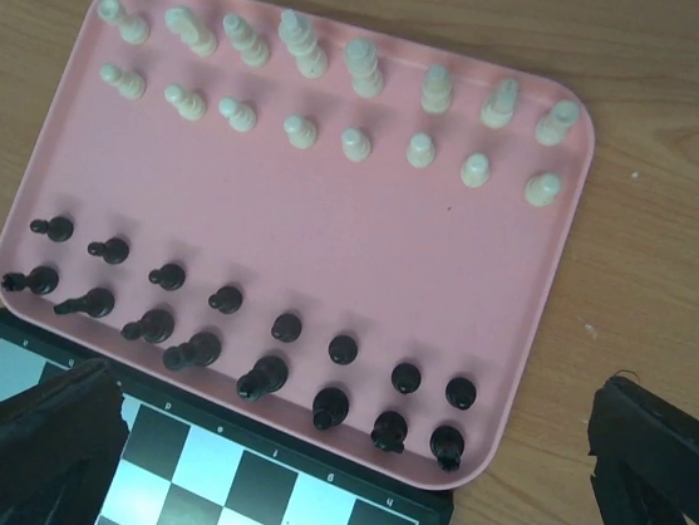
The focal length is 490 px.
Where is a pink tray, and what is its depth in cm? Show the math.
Location: (388, 254)
Endpoints: (39, 137), (544, 302)
Size in pixels = √((544 − 39)² + (302 − 137)²) = 531 px
Physical size ≈ 30.7 cm
Distance = focal length × physical size / size in pixels = 490 × 30.7 / 531 = 28.3 cm
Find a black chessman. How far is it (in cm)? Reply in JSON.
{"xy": [43, 279], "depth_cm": 28.9}
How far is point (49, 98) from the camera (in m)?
0.31
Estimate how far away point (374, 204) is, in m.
0.27
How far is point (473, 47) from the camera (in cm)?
27.8
